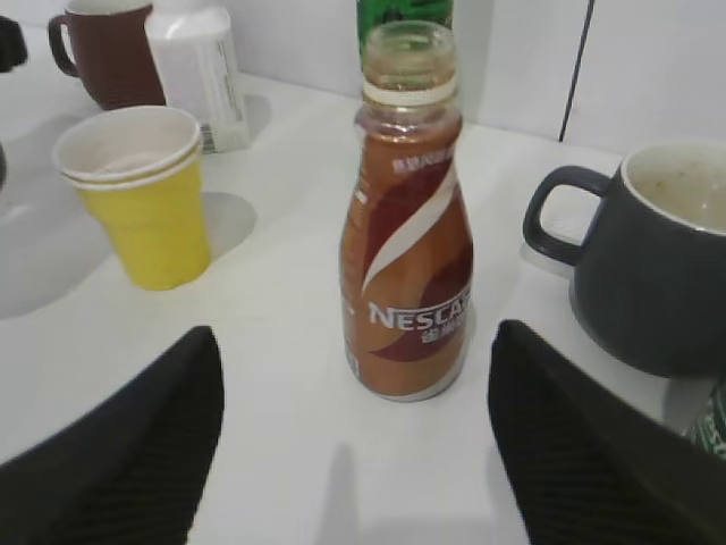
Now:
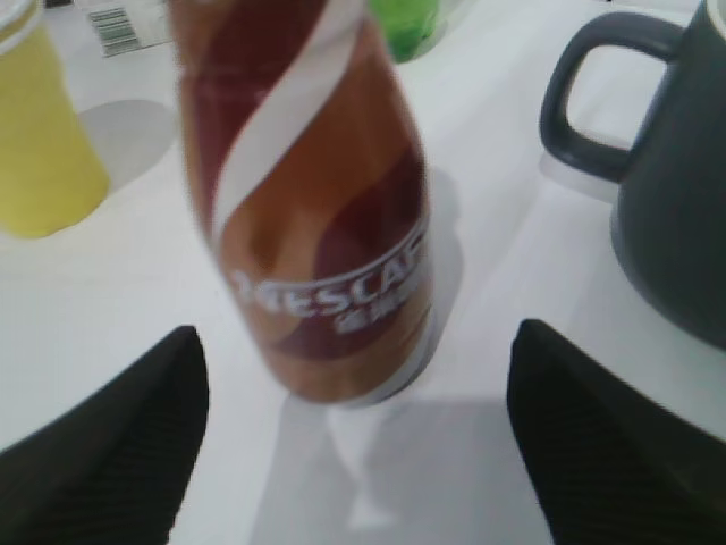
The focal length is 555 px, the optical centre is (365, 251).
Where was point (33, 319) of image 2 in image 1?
hidden
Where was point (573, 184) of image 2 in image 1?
[543, 266]
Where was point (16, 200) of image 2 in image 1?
[157, 262]
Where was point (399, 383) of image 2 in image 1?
[443, 385]
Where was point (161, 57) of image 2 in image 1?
[234, 162]
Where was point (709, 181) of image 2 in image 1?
[623, 265]
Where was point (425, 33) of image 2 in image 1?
hidden
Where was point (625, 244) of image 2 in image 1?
[578, 303]
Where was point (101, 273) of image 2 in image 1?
[222, 315]
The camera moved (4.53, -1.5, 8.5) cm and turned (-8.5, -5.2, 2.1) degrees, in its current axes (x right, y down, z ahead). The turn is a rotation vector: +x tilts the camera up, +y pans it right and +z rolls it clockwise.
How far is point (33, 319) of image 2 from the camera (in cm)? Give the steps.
In image 1: hidden, so can't triangulate
Estimated depth ~ 18.0 cm
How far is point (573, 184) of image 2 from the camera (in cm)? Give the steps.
In image 1: (543, 266)
Lens distortion: small
With the camera's turn undone = (543, 266) rotated by (8.5, 5.2, -2.1) degrees = (601, 175)
Parallax in x = 601 - 573 = 28 px
Pixels from centre = 601 - 365 = 236 px
Depth = (focal length * move right - pixels from centre * move ahead) / parallax = (555 * 4.53 - 236 * 8.5) / 28 = (2514.15 - 2006) / 28 = 508.15 / 28 = 18.1 cm
